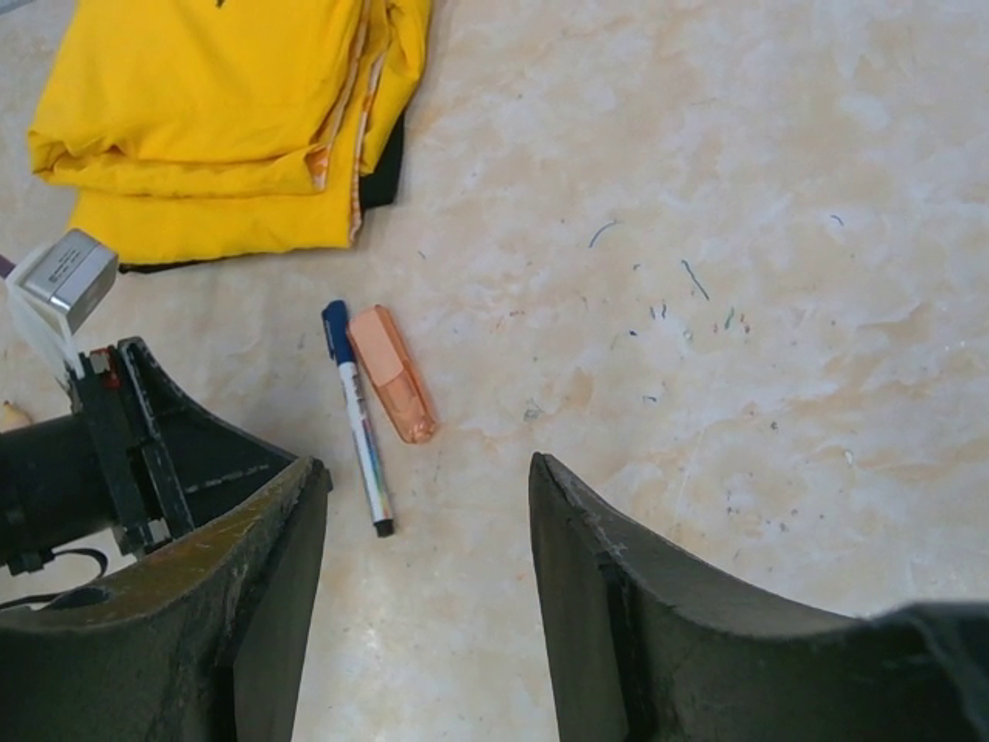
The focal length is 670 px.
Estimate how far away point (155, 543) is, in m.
0.28
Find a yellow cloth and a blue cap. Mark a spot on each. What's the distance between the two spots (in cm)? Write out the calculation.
Yellow cloth: pixel (220, 108), depth ~ 44.3 cm
Blue cap: pixel (333, 316), depth ~ 39.4 cm
Gap in the image plane ~ 16.5 cm
Depth gap = 44.3 - 39.4 = 4.9 cm
Distance = sqrt(gap in the image plane**2 + depth gap**2) = sqrt(16.5**2 + 4.9**2) = 17.2 cm
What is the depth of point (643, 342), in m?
0.32
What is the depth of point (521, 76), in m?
0.40
